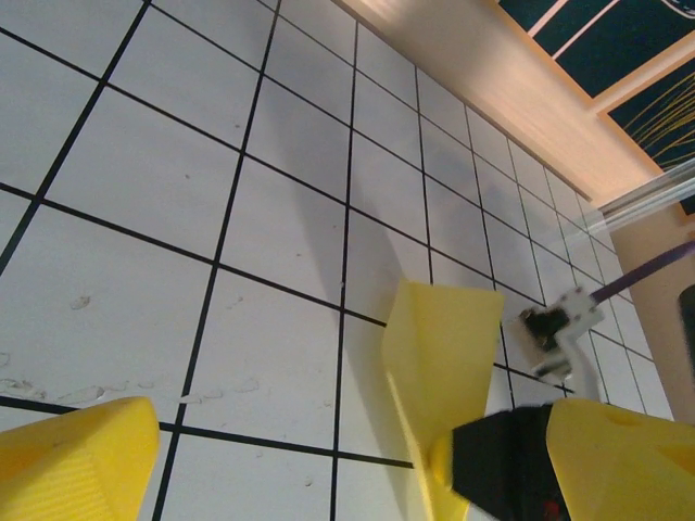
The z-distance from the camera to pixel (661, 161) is 76 cm.
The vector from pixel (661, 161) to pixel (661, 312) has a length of 27 cm.
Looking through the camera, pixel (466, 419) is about 30 cm away.
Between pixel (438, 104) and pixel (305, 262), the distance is 36 cm.
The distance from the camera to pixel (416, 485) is 29 cm.
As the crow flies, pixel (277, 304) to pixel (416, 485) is 16 cm.
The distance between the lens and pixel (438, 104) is 57 cm.
